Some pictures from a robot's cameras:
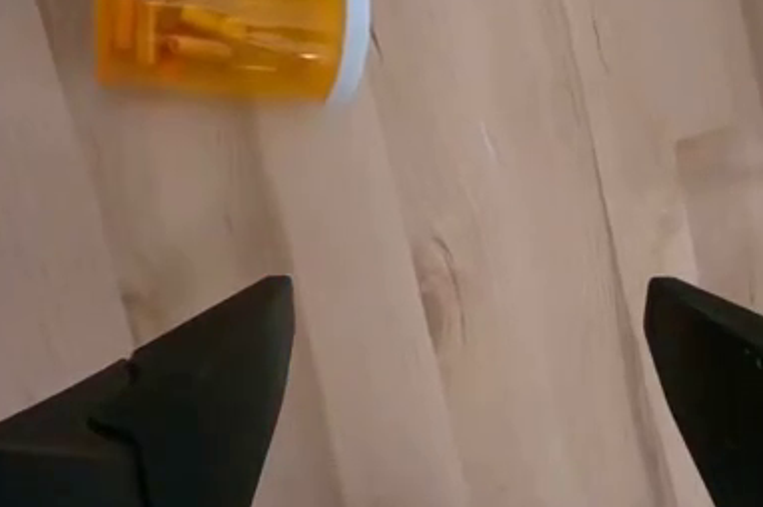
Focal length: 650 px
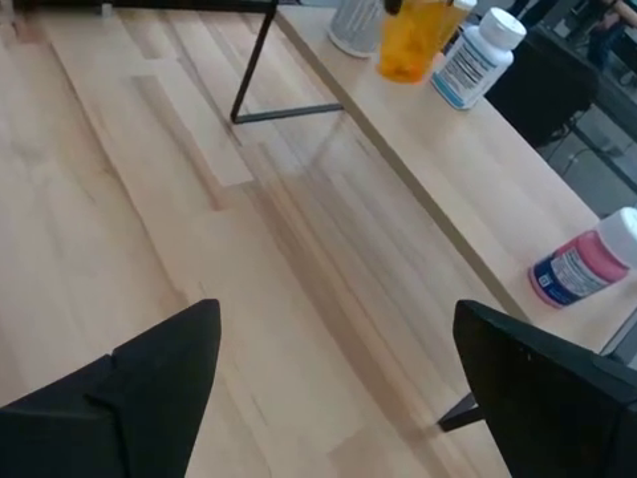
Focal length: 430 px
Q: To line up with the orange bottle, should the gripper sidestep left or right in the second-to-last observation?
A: Left
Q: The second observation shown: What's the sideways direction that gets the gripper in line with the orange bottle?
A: Right
